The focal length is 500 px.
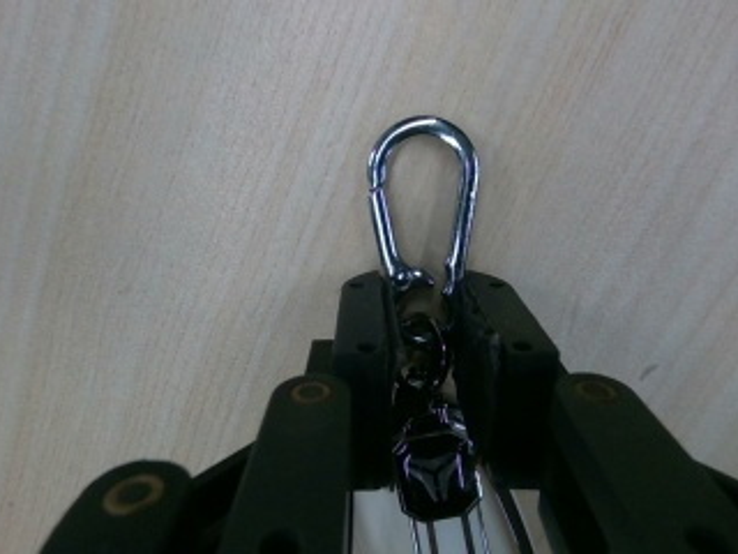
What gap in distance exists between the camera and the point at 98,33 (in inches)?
4.03

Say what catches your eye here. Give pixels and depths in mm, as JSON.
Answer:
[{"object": "silver carabiner", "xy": [425, 197], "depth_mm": 106}, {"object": "dark fob", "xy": [432, 460], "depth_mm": 87}]

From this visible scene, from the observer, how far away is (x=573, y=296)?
108 millimetres

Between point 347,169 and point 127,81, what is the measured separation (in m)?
0.05

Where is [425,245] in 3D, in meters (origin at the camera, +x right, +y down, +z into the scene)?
(0.011, -0.006, 0.095)

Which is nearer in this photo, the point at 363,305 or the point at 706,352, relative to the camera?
the point at 363,305

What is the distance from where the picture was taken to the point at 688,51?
0.316ft

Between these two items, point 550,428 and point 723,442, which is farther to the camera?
point 723,442

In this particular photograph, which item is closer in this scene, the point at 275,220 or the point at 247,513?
the point at 247,513

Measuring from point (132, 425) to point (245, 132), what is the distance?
0.245 feet

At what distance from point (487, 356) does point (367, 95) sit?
0.06 m

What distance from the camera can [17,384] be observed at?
121mm

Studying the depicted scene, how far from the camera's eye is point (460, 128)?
102 mm

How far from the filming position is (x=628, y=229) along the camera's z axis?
105 mm

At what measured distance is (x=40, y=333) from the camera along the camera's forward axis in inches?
4.63

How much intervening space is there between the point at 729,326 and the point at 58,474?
0.16 meters

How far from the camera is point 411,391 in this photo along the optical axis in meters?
0.09

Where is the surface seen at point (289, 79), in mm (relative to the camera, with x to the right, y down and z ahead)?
(-16, -40, 102)
